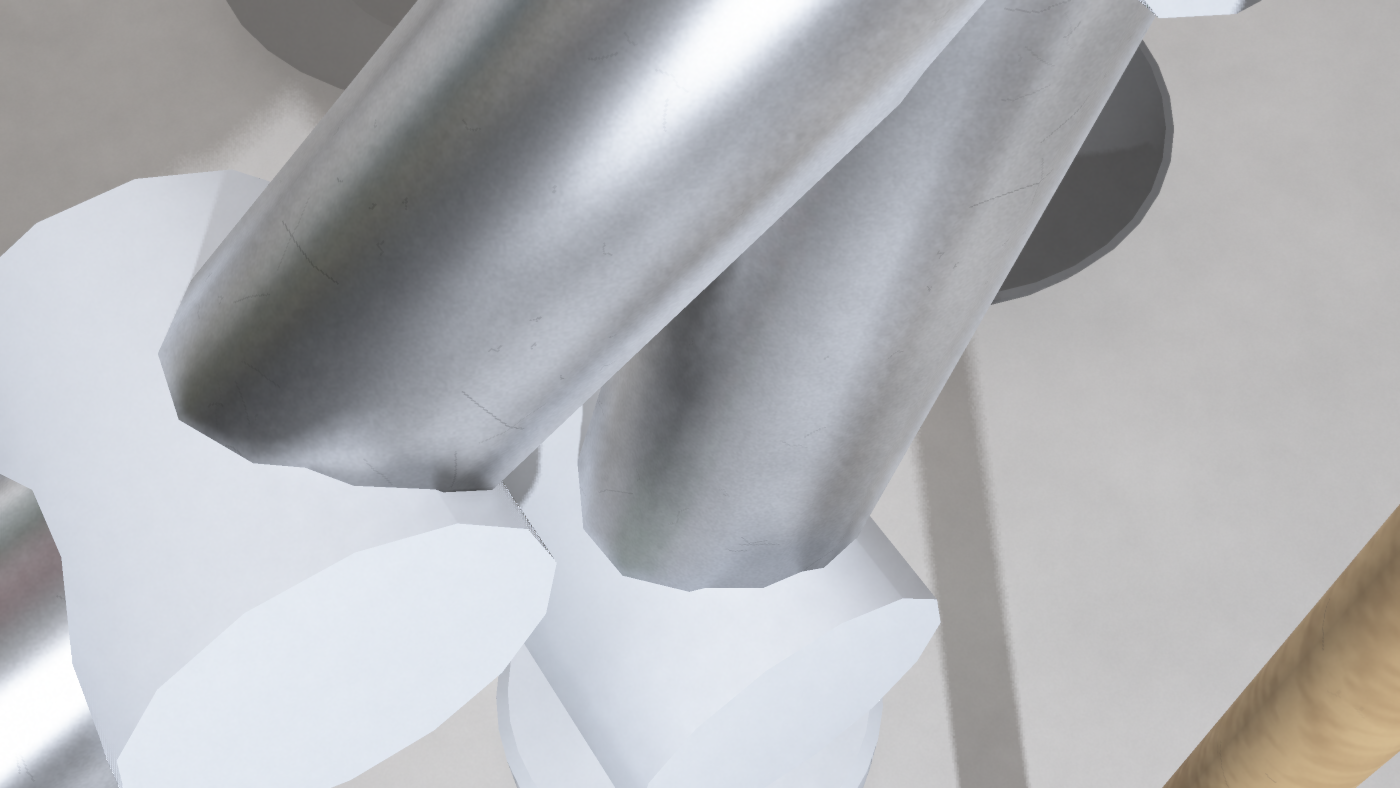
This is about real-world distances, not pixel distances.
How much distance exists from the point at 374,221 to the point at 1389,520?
0.154 metres

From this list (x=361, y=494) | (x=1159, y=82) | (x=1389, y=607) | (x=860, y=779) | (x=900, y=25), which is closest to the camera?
(x=1389, y=607)

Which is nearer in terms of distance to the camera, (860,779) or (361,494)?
(361,494)

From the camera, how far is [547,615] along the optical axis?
0.356 metres

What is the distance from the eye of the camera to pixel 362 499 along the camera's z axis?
261mm

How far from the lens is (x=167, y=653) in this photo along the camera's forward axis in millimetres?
251

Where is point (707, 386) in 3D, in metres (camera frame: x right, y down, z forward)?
(0.001, -0.001, 0.294)

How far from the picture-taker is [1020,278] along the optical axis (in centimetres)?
55.2

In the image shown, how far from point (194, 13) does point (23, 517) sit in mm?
438

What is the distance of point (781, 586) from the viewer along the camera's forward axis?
33.5cm

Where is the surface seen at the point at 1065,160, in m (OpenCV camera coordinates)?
(0.064, -0.041, 0.262)

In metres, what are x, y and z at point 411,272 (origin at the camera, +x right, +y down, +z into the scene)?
(-0.046, -0.019, 0.240)

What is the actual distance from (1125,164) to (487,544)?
371mm

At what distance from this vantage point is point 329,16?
639 mm

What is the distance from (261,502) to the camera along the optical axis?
258 millimetres

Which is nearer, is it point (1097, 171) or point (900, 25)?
point (900, 25)

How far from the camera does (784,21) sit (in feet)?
0.695

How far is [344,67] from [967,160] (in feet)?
1.406

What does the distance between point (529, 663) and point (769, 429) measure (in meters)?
0.194

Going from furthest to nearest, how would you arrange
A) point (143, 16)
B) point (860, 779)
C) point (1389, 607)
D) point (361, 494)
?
1. point (143, 16)
2. point (860, 779)
3. point (361, 494)
4. point (1389, 607)

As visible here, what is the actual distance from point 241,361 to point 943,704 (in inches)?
11.76

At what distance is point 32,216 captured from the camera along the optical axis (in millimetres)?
598
